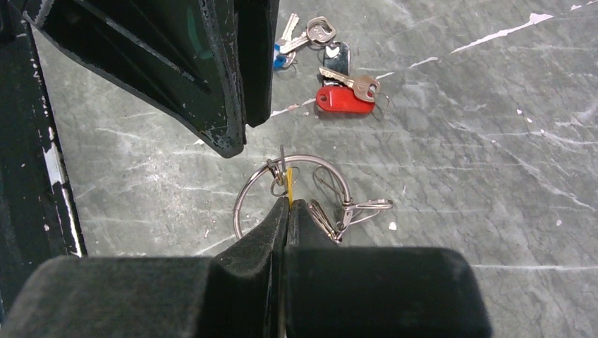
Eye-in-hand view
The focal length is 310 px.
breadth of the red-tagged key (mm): 21
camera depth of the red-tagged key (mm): 242
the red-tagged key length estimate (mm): 38
